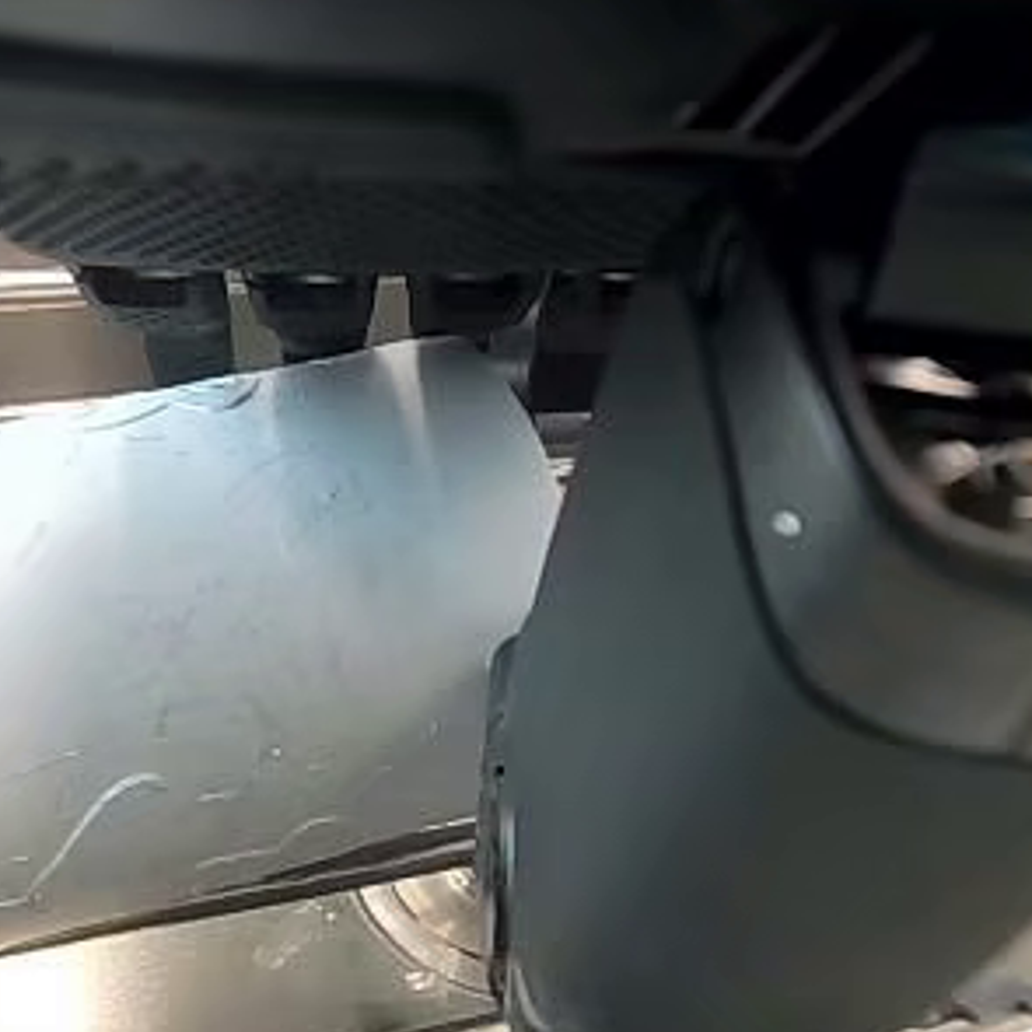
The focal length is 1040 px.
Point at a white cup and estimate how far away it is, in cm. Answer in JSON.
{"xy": [96, 645], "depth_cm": 10.4}
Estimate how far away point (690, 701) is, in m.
0.06
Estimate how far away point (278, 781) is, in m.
0.11
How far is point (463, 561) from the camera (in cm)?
10.8
